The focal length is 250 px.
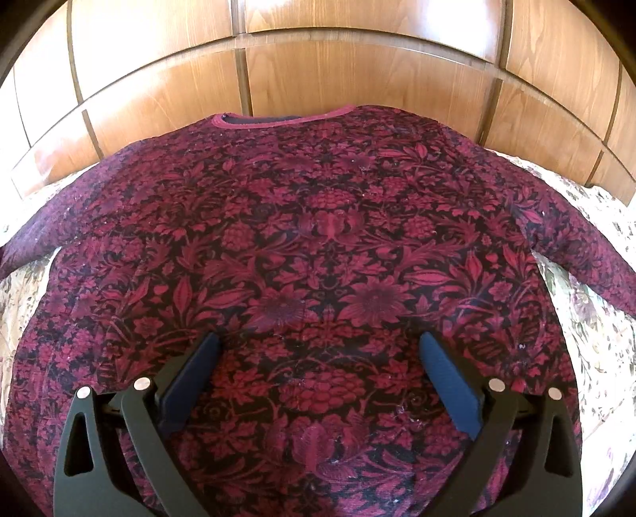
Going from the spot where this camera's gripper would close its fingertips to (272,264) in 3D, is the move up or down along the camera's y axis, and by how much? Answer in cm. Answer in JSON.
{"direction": "up", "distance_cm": 3.7}

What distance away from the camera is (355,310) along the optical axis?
117mm

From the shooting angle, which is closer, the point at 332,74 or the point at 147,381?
the point at 147,381

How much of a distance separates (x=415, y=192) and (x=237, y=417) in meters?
0.177

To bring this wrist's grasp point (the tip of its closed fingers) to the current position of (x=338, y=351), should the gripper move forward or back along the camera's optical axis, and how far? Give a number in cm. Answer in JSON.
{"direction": "back", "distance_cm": 2.5}

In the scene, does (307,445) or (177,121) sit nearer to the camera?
(307,445)

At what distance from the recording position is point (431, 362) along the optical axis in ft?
0.300

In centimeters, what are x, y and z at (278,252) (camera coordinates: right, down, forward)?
(-2.1, -0.7, 13.5)

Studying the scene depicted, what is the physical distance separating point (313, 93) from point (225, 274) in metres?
0.316

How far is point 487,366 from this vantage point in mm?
89

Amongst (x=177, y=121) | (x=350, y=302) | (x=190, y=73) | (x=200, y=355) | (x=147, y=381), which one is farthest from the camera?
(x=177, y=121)

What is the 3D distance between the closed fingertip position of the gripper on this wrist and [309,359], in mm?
27

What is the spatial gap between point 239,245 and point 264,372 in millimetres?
74

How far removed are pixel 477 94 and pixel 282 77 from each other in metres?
0.308

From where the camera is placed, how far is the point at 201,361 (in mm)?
90

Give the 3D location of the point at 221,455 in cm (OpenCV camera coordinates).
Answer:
(-3.9, 7.7, 7.2)

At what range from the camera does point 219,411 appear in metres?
0.086

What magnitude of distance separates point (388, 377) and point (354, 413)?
0.022 meters

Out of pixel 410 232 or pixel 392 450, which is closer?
pixel 392 450

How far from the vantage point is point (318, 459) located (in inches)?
2.88

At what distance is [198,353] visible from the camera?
89mm

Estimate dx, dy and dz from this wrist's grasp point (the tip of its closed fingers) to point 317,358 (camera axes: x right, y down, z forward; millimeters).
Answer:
(-1, 5, -27)

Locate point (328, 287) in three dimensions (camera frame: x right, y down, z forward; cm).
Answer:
(0.6, 1.1, 12.3)

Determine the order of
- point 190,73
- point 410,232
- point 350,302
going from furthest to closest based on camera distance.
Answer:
1. point 190,73
2. point 410,232
3. point 350,302

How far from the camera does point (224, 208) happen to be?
0.159 m

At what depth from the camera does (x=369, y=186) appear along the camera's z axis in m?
0.167

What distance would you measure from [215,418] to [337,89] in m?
0.394
